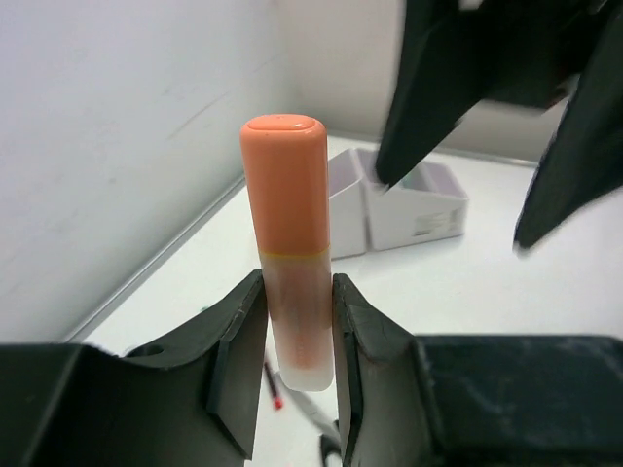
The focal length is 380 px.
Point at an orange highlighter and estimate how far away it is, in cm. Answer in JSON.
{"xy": [284, 146], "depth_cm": 9.3}
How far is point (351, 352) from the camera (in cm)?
7.9
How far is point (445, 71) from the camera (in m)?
0.17
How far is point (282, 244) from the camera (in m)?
0.11
